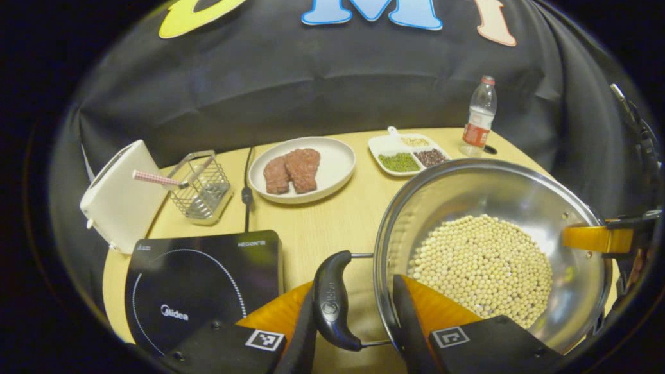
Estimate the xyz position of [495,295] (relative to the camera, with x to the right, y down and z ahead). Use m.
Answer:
(0.161, 0.125, 0.129)

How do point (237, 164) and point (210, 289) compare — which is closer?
point (210, 289)

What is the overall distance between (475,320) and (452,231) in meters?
0.159

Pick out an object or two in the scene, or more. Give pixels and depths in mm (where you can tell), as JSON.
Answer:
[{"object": "cable", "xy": [246, 195]}, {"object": "water bottle", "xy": [479, 119]}, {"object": "white plate", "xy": [335, 157], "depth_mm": 451}, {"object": "black induction cooktop", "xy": [199, 285], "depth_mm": 172}, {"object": "steel pot", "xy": [495, 189], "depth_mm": 194}, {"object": "wire basket", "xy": [203, 189]}]

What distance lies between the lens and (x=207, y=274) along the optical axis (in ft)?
0.608

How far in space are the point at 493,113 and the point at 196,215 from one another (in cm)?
65.2

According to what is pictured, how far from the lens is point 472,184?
0.200 m

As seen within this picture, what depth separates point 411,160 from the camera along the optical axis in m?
0.397

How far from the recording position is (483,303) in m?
0.129

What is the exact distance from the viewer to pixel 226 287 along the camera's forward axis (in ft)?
0.563

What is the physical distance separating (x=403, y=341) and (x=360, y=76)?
0.561 meters

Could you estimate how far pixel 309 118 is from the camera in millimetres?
527

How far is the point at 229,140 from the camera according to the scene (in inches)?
20.85

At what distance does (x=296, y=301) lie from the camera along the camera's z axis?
106 mm

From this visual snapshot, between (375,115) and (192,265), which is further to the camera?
(375,115)

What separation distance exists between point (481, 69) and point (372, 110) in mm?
372

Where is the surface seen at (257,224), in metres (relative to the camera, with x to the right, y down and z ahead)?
(-0.127, 0.070, 0.322)

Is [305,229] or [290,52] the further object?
[290,52]
